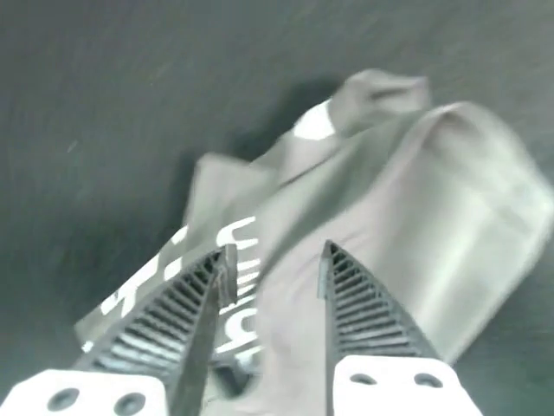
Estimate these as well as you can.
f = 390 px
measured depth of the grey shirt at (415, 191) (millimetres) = 198
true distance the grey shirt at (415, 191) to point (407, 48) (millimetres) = 75
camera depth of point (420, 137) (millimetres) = 189
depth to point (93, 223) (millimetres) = 231
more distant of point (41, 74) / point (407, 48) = point (41, 74)
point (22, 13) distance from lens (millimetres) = 245
